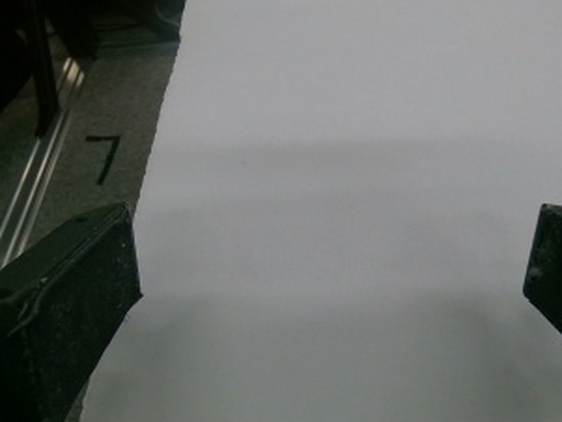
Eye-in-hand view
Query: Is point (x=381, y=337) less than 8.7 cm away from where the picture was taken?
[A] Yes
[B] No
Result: [B] No
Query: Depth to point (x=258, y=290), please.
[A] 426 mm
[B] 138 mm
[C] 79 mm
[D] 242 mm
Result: [B] 138 mm
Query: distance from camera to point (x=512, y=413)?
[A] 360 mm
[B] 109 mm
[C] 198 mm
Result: [B] 109 mm
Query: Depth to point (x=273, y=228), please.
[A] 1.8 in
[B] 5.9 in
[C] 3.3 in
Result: [B] 5.9 in
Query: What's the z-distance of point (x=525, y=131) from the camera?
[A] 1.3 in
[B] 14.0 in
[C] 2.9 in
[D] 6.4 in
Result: [D] 6.4 in
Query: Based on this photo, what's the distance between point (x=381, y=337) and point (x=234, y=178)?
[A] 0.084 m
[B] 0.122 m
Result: [A] 0.084 m
